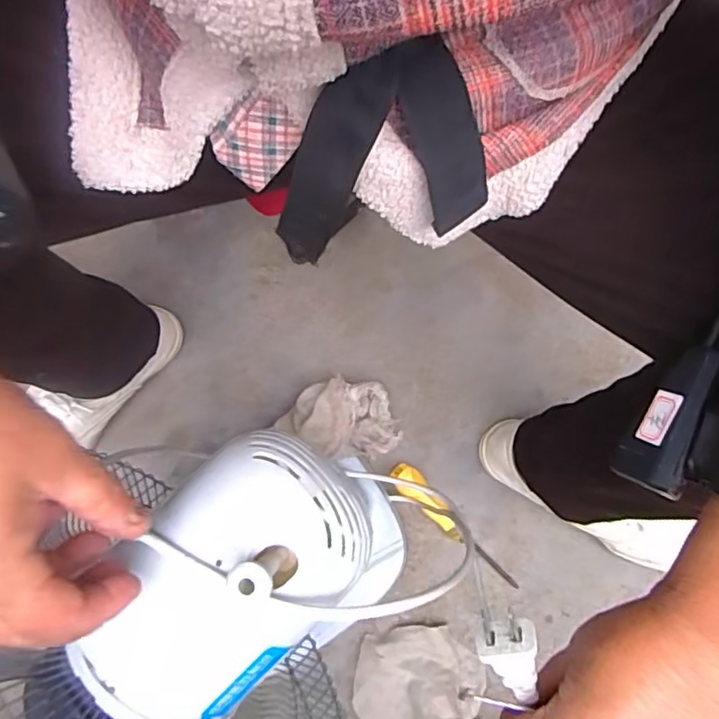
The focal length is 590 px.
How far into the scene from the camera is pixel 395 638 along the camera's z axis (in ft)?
2.030

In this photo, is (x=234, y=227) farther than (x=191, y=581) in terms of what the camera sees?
Yes

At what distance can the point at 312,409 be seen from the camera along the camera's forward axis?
62.0cm

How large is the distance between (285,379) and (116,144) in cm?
38.8

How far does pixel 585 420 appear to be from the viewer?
1.726ft

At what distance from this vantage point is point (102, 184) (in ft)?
1.070

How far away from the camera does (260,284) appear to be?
0.707 m

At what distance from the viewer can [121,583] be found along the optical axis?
0.252 m

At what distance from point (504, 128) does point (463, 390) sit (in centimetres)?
43.5

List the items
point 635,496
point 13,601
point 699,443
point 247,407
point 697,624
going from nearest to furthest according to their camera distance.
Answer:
1. point 13,601
2. point 697,624
3. point 699,443
4. point 635,496
5. point 247,407

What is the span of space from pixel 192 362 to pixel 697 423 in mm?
547

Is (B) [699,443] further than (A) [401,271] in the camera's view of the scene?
No

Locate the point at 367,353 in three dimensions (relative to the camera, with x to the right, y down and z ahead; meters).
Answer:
(0.009, -0.007, 0.692)

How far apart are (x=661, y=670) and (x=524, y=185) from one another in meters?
0.232

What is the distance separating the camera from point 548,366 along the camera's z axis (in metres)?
0.695

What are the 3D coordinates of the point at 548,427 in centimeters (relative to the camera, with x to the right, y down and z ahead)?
(18.2, 6.6, 56.8)

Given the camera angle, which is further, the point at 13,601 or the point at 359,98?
the point at 359,98

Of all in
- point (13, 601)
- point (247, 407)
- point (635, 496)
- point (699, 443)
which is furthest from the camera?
point (247, 407)

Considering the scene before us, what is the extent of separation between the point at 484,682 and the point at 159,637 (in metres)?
0.472

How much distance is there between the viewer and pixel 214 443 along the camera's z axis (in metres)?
0.666

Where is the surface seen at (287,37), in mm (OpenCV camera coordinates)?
(-22, -98, 179)

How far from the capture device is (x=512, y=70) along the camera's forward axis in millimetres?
273

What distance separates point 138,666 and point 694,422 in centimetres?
27.4
